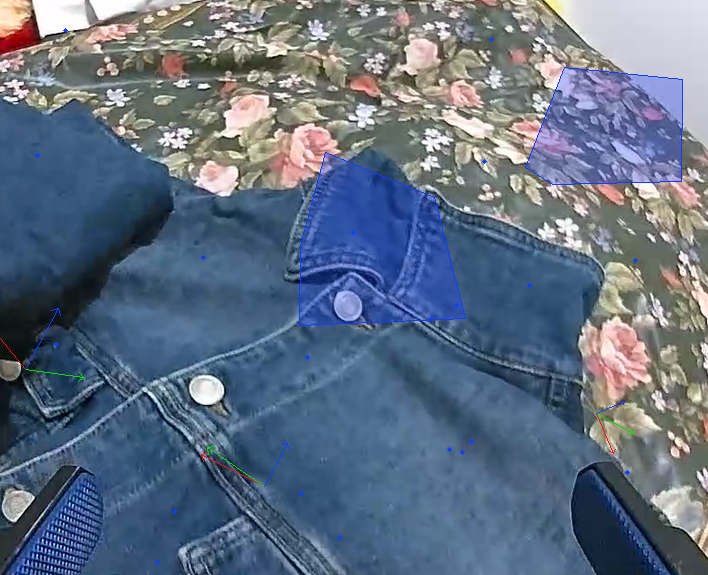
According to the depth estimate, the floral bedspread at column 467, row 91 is 591 millimeters from the camera.
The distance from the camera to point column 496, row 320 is 299 millimeters.
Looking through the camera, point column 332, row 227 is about 330 millimeters away.
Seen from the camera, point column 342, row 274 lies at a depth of 322 millimeters.
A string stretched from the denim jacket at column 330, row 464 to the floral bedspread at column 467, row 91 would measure 483 millimeters.
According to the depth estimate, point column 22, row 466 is 201 millimeters from the camera.
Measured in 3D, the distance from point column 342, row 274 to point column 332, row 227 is 29 millimeters.
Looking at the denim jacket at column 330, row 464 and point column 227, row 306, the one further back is point column 227, row 306.
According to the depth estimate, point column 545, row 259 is 306 millimeters from the camera.
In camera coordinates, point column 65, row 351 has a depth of 273 millimeters.
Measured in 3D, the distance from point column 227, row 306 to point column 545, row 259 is 182 millimeters.
